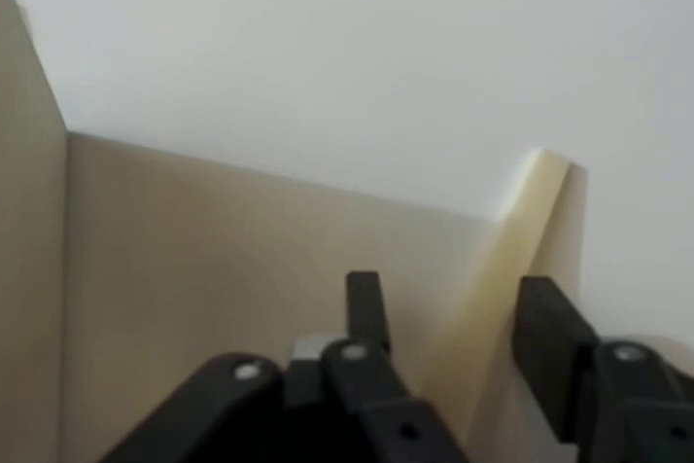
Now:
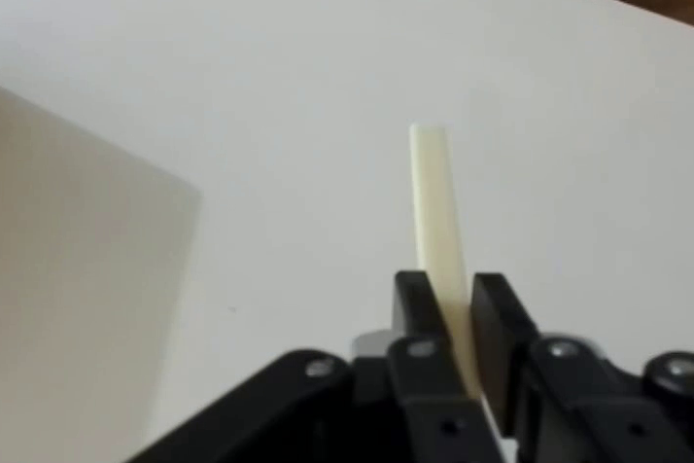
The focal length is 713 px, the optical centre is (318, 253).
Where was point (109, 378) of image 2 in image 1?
out of view
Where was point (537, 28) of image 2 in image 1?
out of view
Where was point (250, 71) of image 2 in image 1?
[526, 76]
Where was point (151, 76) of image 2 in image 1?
[411, 110]
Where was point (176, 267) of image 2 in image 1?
hidden
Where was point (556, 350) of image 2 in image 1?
on the gripper
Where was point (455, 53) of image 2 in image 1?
out of view
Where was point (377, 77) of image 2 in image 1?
[674, 50]
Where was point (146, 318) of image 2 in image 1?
hidden
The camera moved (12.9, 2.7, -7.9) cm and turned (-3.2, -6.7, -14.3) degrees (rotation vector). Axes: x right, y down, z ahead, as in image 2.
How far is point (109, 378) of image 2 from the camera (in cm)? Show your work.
Same point in image 1: out of view, so can't triangulate
Depth ≈ 23.2 cm
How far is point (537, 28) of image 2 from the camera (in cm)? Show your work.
Same point in image 1: out of view, so can't triangulate
Depth ≈ 30.1 cm
